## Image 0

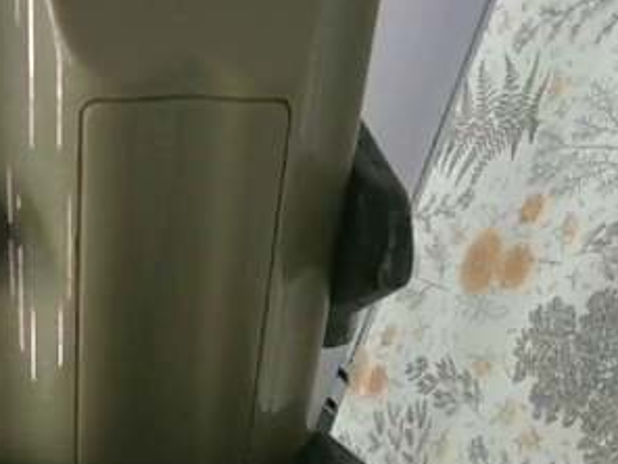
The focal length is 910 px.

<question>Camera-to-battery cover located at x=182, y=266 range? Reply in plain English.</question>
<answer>Depth: 4.2 inches.</answer>
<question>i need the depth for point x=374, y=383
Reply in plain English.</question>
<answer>Roughly 29.1 inches from the viewpoint.</answer>
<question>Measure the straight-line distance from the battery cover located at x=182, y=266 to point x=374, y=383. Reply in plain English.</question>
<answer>About 25.4 inches.</answer>
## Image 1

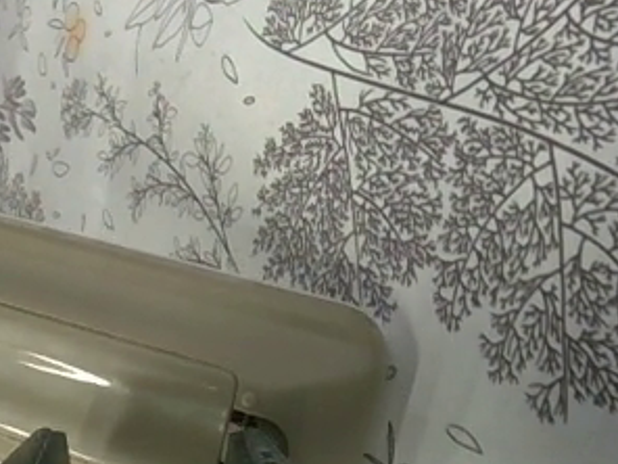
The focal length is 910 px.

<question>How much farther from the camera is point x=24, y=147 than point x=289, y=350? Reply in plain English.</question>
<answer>Depth difference is 5.8 inches.</answer>
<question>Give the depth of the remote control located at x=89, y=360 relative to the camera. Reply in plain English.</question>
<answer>Its depth is about 5.8 inches.</answer>
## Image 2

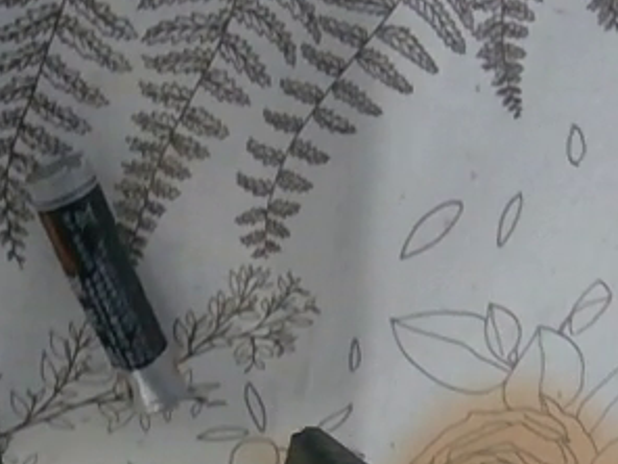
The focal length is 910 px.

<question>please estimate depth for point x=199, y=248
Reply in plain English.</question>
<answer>Roughly 5.6 inches from the viewpoint.</answer>
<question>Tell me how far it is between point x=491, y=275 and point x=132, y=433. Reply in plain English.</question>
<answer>I get 2.6 inches.</answer>
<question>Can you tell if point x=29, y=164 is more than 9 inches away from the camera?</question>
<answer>No</answer>
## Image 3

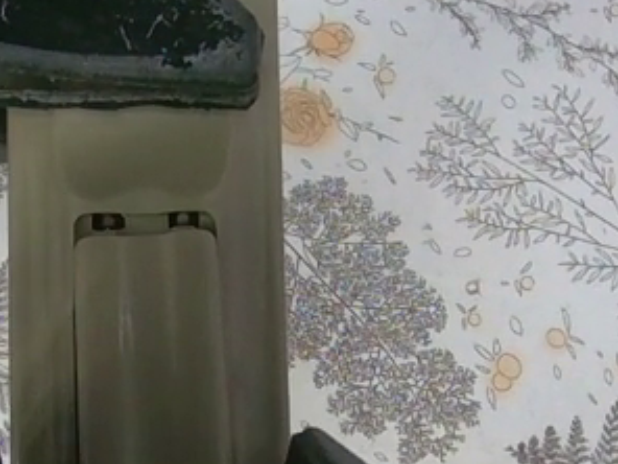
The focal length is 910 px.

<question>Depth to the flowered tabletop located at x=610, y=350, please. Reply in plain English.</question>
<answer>Roughly 16.1 inches from the viewpoint.</answer>
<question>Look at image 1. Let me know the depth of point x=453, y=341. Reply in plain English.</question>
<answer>6.0 inches from the camera.</answer>
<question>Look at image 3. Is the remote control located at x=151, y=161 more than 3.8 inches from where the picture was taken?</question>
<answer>Yes</answer>
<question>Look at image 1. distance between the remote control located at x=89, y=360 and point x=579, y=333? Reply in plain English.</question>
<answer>It's about 3.0 inches.</answer>
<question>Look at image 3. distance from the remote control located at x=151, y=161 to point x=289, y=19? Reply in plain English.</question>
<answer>Around 11.4 inches.</answer>
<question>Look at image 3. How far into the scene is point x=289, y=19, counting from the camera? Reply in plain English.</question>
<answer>16.9 inches from the camera.</answer>
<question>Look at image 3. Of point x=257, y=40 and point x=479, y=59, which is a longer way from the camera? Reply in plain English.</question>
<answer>Looks like point x=479, y=59.</answer>
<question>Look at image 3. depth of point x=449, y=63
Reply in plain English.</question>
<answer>It's about 17.1 inches away.</answer>
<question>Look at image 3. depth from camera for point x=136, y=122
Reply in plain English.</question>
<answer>The camera is 6.1 inches from point x=136, y=122.</answer>
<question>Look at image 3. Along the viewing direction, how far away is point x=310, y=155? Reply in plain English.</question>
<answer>16.3 inches from the camera.</answer>
